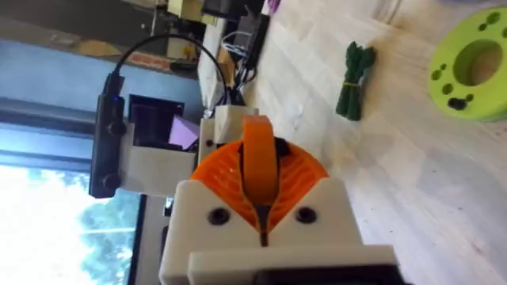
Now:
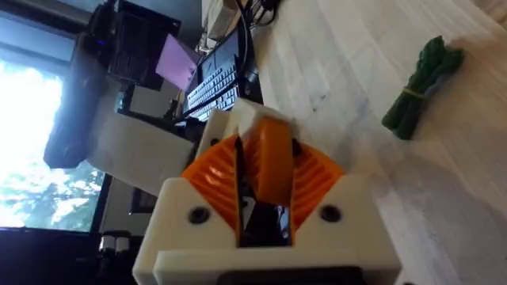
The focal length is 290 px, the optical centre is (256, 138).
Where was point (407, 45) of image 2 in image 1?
[344, 58]
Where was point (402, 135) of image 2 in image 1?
[352, 118]
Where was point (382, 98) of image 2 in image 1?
[337, 100]
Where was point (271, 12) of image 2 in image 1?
[252, 70]
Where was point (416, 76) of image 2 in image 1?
[348, 72]
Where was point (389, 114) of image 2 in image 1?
[338, 103]
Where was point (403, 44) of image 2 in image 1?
[341, 58]
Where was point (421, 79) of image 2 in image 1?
[352, 73]
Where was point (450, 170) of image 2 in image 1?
[387, 129]
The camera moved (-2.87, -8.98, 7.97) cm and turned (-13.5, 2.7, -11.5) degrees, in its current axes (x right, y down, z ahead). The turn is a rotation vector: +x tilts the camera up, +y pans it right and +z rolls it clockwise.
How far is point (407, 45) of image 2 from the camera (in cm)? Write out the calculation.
In image 1: (344, 58)
Lens distortion: small
Corrected for the turn = (344, 58) rotated by (13.5, -2.7, 11.5) degrees = (359, 0)
Shift in x = 359 - 407 = -48 px
Pixels from centre = 359 - 256 = 103 px
Depth = (focal length * move right - pixels from centre * move ahead) / shift = (290 * (-2.87) - 103 * 7.97) / (-48) = (-832.3 - 820.91) / (-48) = -1653.21 / (-48) = 34.4 cm
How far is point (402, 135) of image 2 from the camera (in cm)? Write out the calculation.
In image 1: (352, 118)
Lens distortion: small
Corrected for the turn = (352, 118) rotated by (13.5, -2.7, 11.5) degrees = (349, 67)
Shift in y = 67 - 135 = -68 px
Pixels from centre = 67 - 138 = -71 px
Depth = (focal length * move down - pixels from centre * move ahead) / shift = (290 * (-8.98) - (-71) * 7.97) / (-68) = (-2604.2 - (-565.87)) / (-68) = -2038.33 / (-68) = 30.0 cm
